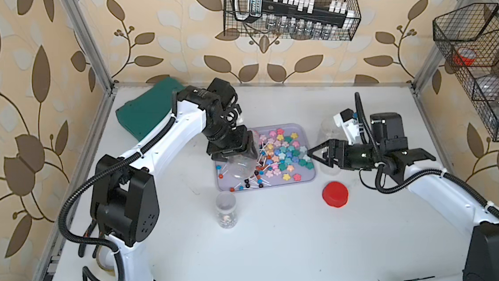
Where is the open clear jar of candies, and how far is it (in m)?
(226, 203), 0.846 m
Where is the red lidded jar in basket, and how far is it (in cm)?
(466, 58), 82.3 cm
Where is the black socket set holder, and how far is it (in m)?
(297, 13), 0.846 m
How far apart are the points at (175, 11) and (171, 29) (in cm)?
7.2
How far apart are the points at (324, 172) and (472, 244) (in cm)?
54.4
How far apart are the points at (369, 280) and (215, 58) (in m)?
0.831
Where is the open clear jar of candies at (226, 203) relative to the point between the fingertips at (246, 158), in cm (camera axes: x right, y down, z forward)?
-5.3, 11.5, -0.6
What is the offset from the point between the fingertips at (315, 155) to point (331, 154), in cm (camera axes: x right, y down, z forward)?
1.7, -1.3, -9.4
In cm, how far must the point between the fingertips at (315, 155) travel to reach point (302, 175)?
14.8
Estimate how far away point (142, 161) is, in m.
0.511
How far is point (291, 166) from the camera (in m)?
0.995
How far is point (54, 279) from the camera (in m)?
0.809
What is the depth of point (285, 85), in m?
1.259
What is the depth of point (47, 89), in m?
0.906
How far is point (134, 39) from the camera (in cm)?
111.4
